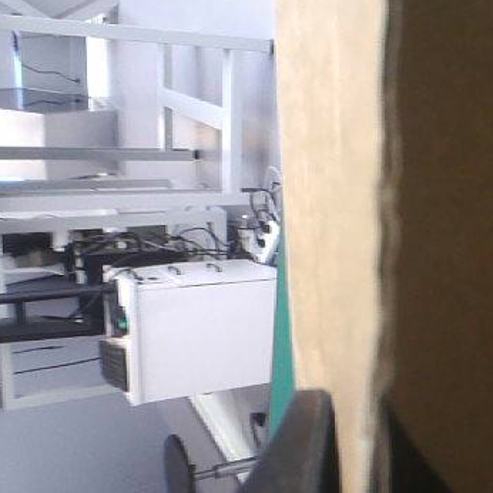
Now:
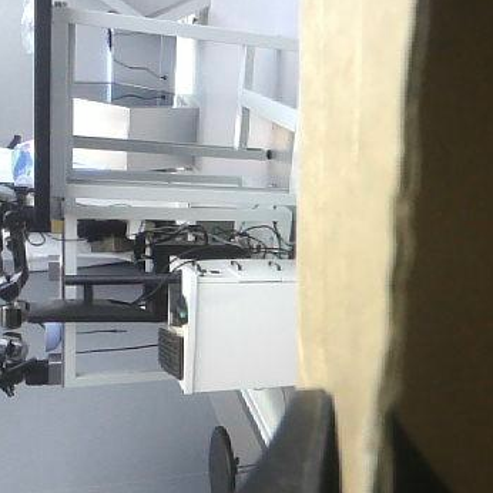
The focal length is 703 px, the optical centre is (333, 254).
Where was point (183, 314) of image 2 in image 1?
[122, 324]
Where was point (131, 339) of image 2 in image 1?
[70, 355]
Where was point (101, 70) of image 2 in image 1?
[9, 76]
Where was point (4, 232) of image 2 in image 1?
out of view
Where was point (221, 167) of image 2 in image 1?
[147, 170]
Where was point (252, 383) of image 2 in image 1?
[202, 388]
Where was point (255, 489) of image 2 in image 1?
on the gripper
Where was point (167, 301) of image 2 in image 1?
[104, 312]
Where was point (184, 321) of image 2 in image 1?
[125, 331]
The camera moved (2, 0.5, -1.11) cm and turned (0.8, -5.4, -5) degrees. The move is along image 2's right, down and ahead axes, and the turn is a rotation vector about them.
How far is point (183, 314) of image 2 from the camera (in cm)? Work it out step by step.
Match in image 1: (122, 324)
Lens distortion: small
Without the rotation = (122, 324) rotated by (-0.8, 5.4, 5) degrees = (187, 317)
Disparity in x = 187 - 183 = 4 px, too small to triangulate
Estimated depth ≈ 256.9 cm
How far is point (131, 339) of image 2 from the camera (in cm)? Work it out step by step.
Match in image 1: (70, 355)
Lens distortion: small
Without the rotation = (70, 355) rotated by (-0.8, 5.4, 5) degrees = (135, 342)
Disparity in x = 135 - 131 = 4 px, too small to triangulate
Estimated depth ≈ 313.1 cm
